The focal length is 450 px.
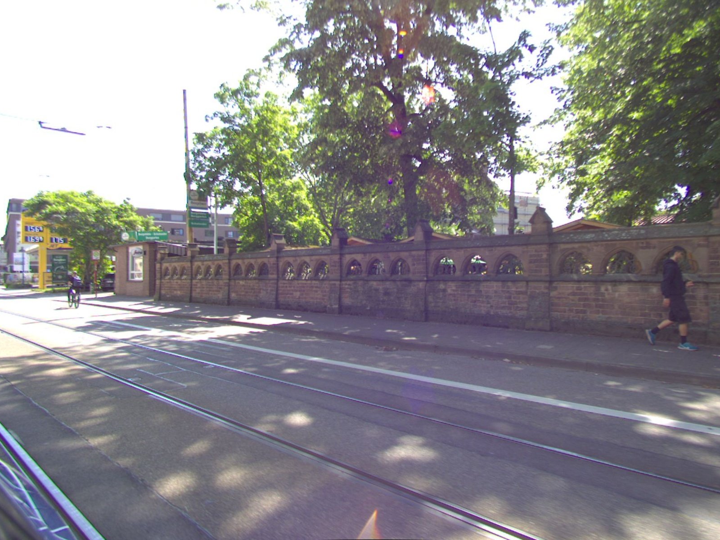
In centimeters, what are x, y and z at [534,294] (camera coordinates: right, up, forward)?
(409, -57, 1036)

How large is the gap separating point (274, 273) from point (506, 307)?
960 cm

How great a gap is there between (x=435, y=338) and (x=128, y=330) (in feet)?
30.1

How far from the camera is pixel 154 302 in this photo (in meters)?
24.9

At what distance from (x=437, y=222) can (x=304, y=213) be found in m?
7.38

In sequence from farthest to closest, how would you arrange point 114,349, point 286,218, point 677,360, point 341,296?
point 286,218 > point 341,296 > point 114,349 > point 677,360

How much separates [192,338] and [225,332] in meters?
1.49

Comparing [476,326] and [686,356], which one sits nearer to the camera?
[686,356]

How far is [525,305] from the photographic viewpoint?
10592 millimetres

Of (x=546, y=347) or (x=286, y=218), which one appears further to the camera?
(x=286, y=218)

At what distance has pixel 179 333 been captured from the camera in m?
12.9

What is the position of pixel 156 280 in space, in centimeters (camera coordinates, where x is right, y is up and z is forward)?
(-1263, -61, 2850)

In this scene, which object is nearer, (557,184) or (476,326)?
(476,326)

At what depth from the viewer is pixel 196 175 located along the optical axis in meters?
20.3

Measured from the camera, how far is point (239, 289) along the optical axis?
63.5ft

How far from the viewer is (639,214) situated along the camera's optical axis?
2592cm

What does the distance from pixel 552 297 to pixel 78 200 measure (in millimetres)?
43419

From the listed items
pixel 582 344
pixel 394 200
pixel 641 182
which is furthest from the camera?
pixel 394 200

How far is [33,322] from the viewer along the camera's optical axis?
16461 mm

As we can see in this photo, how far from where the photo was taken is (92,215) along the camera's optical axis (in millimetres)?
38706

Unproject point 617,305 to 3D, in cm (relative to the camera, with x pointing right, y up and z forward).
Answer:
(541, -72, 921)

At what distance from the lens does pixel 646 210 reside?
982 inches

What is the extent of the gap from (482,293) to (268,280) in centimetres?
930
